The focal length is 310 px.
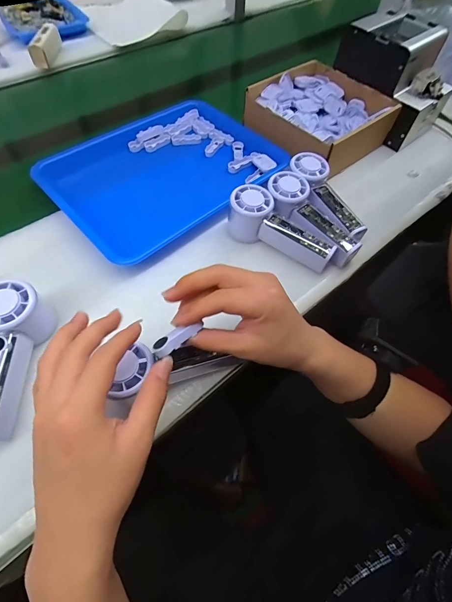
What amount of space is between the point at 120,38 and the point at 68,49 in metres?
0.121

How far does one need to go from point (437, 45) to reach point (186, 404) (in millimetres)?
714

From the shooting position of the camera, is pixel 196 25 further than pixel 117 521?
Yes

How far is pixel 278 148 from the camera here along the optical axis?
1.732 feet

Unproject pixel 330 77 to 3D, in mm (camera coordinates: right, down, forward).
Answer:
(203, -434, 604)

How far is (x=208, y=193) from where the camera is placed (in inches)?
19.23

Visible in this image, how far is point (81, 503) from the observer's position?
19.3 cm

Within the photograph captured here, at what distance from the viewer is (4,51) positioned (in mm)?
680

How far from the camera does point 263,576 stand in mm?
379

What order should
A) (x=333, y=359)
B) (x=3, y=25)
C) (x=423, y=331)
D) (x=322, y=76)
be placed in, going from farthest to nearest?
(x=3, y=25) > (x=322, y=76) > (x=423, y=331) > (x=333, y=359)

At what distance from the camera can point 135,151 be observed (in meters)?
0.541

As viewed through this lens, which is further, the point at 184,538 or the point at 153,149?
the point at 153,149

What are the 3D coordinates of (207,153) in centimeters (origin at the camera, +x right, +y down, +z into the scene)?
(-3.2, -25.5, 54.1)

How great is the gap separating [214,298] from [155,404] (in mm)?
97

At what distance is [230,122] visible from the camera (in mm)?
577

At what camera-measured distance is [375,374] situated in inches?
13.19

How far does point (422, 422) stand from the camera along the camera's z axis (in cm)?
33.9

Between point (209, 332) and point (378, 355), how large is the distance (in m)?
0.198

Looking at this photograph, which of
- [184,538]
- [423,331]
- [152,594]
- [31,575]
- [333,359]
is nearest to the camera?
[31,575]

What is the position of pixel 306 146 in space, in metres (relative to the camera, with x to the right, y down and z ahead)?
(0.129, -0.247, 0.497)

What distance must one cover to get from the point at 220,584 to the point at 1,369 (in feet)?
1.151

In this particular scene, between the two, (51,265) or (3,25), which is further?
(3,25)

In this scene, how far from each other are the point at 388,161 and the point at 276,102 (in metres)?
0.238
